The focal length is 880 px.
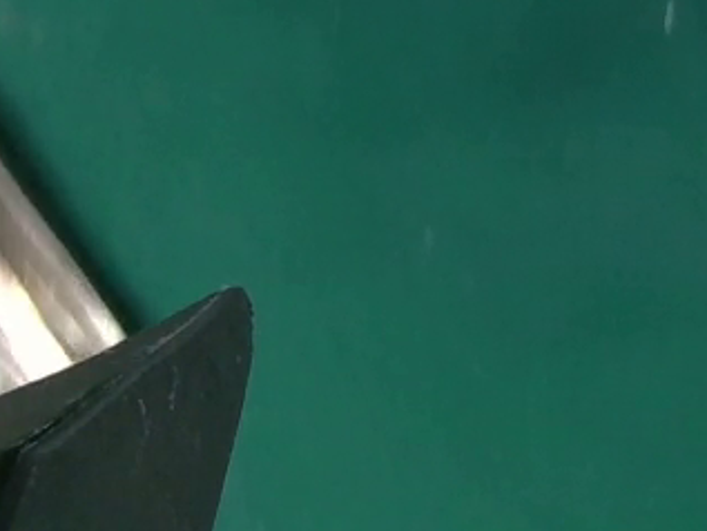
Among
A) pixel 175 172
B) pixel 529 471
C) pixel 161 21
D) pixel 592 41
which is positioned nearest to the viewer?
pixel 592 41

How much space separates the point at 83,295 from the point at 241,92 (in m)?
0.083

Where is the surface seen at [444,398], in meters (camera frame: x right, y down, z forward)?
(0.027, 0.039, 0.262)

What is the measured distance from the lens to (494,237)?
23.1 cm

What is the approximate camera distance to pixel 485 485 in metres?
0.278

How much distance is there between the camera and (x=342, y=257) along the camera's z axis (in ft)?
0.799

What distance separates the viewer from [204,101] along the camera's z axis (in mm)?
228

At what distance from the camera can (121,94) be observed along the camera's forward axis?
0.760 ft

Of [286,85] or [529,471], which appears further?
[529,471]

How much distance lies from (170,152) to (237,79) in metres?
0.029

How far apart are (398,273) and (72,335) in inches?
3.87

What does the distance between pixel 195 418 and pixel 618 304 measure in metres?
0.140

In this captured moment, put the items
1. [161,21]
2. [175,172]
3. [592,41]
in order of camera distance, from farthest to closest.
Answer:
[175,172], [161,21], [592,41]

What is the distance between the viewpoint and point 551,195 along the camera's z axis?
221 mm

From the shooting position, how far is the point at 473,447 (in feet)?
0.887

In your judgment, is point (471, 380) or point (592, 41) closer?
point (592, 41)

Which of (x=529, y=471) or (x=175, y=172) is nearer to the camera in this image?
(x=175, y=172)

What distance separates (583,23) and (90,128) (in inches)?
5.07

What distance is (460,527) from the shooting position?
290 millimetres

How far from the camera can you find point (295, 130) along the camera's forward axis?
227 mm

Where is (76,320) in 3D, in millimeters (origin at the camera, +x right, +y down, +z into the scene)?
(-78, 15, 272)

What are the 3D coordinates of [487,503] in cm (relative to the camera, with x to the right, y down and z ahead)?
(4.3, 7.6, 28.2)

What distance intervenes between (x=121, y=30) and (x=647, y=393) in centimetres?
17.2
